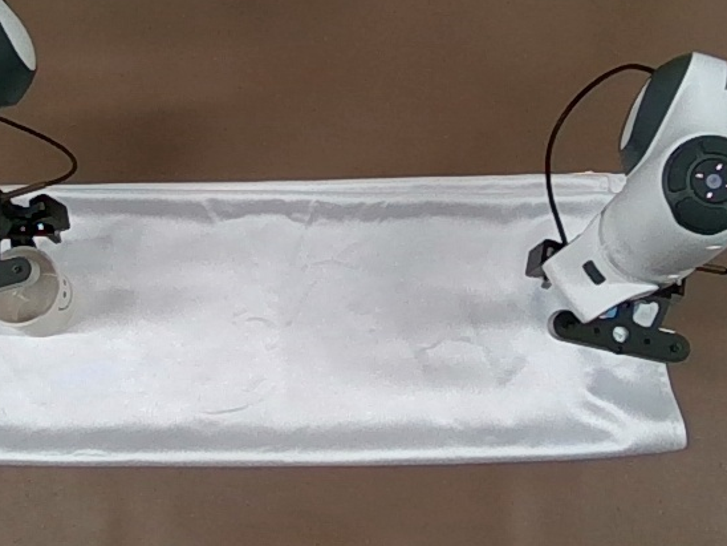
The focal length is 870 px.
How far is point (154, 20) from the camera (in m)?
1.209
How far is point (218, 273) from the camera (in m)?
1.089
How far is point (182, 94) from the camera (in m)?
1.177
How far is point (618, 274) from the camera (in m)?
0.722
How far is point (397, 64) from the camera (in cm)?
117.8
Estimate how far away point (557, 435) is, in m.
0.999
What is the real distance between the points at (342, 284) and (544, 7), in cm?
48.6
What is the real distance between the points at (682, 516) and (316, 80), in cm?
68.5
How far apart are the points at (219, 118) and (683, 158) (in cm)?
67.3
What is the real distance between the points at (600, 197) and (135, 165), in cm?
59.2
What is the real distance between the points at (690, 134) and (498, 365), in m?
0.485
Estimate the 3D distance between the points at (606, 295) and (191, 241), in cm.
54.3
